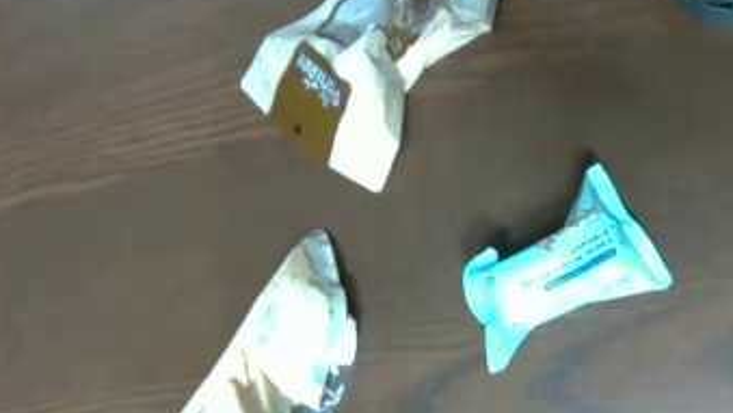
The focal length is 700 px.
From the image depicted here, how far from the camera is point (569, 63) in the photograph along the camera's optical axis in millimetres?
474

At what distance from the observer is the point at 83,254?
0.579m

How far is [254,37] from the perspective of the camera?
0.569m

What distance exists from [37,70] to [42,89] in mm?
19

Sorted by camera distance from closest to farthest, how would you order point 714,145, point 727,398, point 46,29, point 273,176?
point 727,398
point 714,145
point 273,176
point 46,29

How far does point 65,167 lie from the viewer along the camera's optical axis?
0.604m

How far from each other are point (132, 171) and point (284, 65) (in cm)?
15.4

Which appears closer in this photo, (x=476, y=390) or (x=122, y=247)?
(x=476, y=390)

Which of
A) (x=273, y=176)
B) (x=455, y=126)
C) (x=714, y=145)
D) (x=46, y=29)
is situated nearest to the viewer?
(x=714, y=145)

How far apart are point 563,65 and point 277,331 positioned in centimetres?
26.2

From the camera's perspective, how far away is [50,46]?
25.14 inches

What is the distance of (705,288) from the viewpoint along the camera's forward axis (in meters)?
0.412

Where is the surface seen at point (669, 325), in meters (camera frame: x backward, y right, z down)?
(-0.415, 0.188, 0.074)

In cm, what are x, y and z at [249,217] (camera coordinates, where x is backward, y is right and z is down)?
(-53.4, -8.4, 0.8)

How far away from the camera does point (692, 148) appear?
0.432 m

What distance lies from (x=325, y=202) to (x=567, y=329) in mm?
194

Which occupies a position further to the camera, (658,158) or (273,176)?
(273,176)

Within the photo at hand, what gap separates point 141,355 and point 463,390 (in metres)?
0.244

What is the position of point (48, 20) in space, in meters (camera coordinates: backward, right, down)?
(-0.646, -0.269, -0.159)

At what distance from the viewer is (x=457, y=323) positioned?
463 millimetres

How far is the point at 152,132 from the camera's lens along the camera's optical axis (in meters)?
0.582

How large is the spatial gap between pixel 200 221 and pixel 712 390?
1.236 feet
